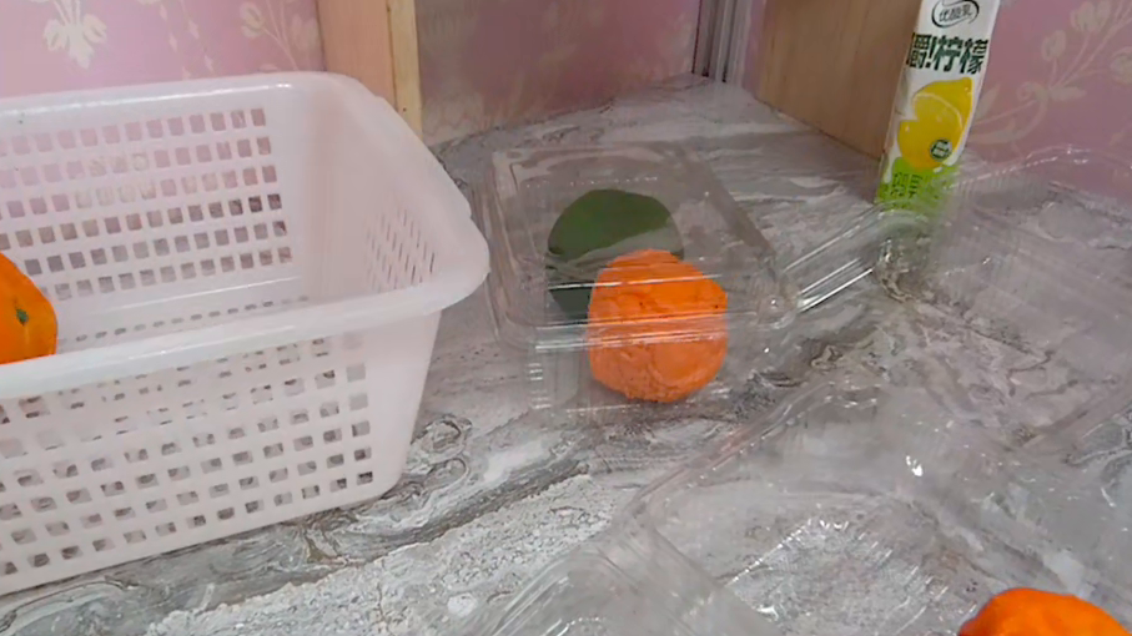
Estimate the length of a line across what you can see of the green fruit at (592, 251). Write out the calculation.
Real size ≈ 7.1 cm
Endpoints: (547, 282), (661, 205)
Size in pixels = √((661 − 547)² + (282 − 205)²) = 138 px
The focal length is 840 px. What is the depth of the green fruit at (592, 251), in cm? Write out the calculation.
Distance = focal length × real size ÷ size in pixels = 840 × 7.1 ÷ 138 = 43.2 cm
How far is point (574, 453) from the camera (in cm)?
37.8
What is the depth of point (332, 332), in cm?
25.4
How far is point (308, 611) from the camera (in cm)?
30.6
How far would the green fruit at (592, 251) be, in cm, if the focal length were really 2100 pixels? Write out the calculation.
Distance = focal length × real size ÷ size in pixels = 2100 × 7.1 ÷ 138 = 108.0 cm
